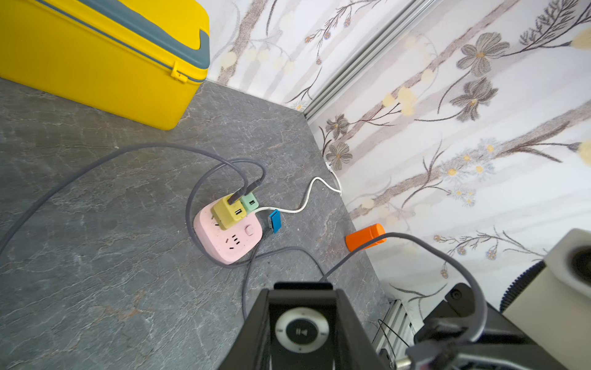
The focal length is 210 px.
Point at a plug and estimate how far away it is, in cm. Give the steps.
Pixel: (228, 213)
Edge pixels: (215, 220), (240, 202)
Span in pixels = √((240 - 215)² + (220 - 202)²) = 31 px
Physical span ≈ 4.7 cm
Depth = focal length · physical span / span in pixels = 210 · 4.7 / 31 = 31.8 cm
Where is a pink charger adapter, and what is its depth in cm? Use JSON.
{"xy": [226, 244], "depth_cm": 32.6}
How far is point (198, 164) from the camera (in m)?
0.387
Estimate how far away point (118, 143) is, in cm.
30.4
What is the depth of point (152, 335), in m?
0.244
